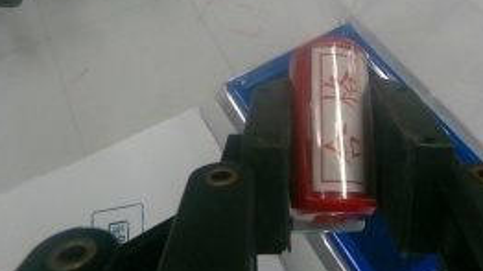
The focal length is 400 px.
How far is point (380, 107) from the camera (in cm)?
9.1
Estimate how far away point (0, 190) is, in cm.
19.8
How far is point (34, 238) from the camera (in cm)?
18.3
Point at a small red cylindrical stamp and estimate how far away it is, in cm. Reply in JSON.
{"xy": [330, 196], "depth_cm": 8.4}
